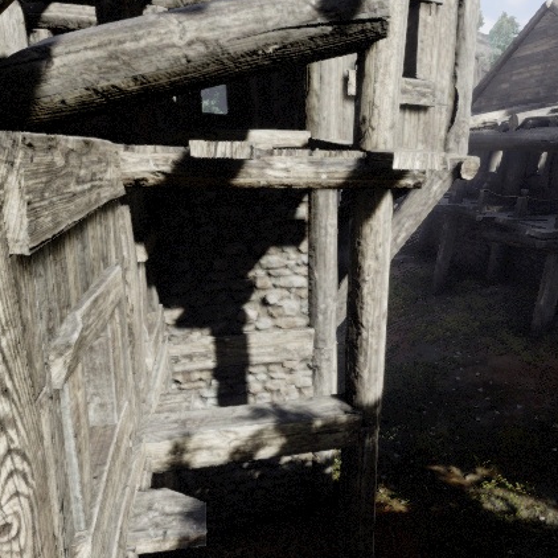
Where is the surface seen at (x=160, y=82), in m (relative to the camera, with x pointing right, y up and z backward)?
(-0.91, 1.52, -3.34)

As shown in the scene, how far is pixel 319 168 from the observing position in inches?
147

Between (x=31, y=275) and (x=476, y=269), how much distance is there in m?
16.4

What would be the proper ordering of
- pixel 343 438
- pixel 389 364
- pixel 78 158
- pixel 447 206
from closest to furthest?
pixel 78 158
pixel 343 438
pixel 389 364
pixel 447 206

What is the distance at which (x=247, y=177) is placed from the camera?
3.65 meters

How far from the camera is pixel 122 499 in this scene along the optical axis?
331cm

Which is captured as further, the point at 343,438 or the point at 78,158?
the point at 343,438

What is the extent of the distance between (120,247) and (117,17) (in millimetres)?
3072

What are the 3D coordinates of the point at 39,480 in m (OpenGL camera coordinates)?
(-0.91, -0.77, -1.65)

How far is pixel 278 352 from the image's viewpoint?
6.61 metres

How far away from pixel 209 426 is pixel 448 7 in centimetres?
629

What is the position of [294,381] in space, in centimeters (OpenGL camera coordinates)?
(26, -166, -682)

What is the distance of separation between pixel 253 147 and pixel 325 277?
3.44 meters

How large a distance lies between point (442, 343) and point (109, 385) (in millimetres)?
9851

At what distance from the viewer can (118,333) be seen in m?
3.41

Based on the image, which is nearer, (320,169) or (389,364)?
(320,169)

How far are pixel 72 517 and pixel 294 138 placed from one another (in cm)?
495

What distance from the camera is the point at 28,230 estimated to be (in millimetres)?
1543

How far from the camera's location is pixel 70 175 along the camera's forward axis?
2060 millimetres

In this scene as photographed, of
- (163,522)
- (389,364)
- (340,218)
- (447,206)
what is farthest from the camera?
(447,206)

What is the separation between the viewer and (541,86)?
43.7ft

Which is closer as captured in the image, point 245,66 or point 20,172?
point 20,172

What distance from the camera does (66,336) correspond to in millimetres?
2017
